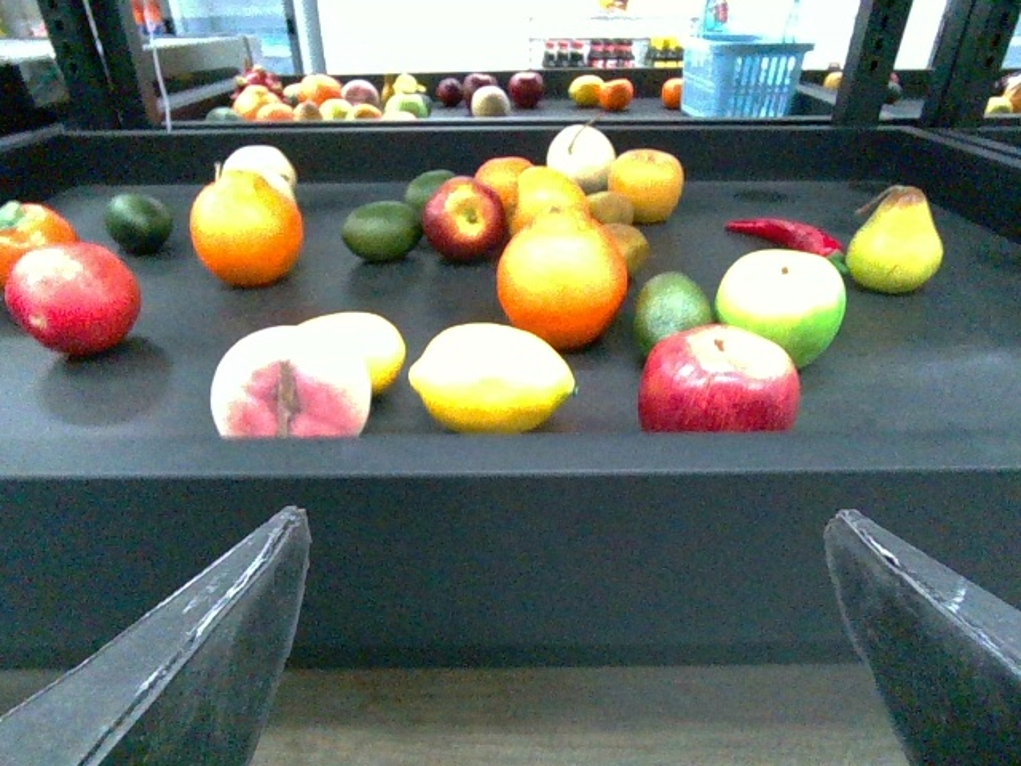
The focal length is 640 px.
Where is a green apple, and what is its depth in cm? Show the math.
Pixel: (780, 305)
Edges: (731, 265), (840, 329)
Apparent size = √((840 − 731)² + (329 − 265)²) = 126 px
True size ≈ 8.3 cm
Depth = focal length × true size ÷ apparent size = 640 × 8.3 ÷ 126 = 42.2 cm
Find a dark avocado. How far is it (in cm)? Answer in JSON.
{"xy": [672, 308], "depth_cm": 43.0}
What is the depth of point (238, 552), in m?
0.085
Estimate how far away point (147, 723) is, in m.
0.063
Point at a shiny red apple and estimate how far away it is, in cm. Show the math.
Pixel: (718, 380)
Edges: (642, 378), (798, 378)
Apparent size = 798 − 642 = 156 px
True size ≈ 7.7 cm
Depth = focal length × true size ÷ apparent size = 640 × 7.7 ÷ 156 = 31.6 cm
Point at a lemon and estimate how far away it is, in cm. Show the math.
Pixel: (490, 377)
Edges: (409, 378), (575, 378)
Apparent size = 575 − 409 = 166 px
True size ≈ 9.1 cm
Depth = focal length × true size ÷ apparent size = 640 × 9.1 ÷ 166 = 35.1 cm
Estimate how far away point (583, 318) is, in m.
0.437
